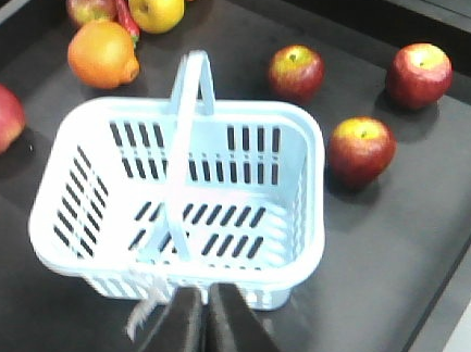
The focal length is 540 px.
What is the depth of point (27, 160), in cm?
73.2
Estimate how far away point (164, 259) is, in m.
0.610
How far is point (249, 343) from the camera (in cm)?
8.9
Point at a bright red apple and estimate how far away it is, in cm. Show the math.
Pixel: (420, 71)
Edges: (396, 53), (440, 97)
Size in the image = sqrt((440 - 396)**2 + (97 - 53)**2) = 62 px
Real size ~ 7.7 cm
Depth = focal length * real size / size in the image = 540 * 7.7 / 62 = 67.1 cm
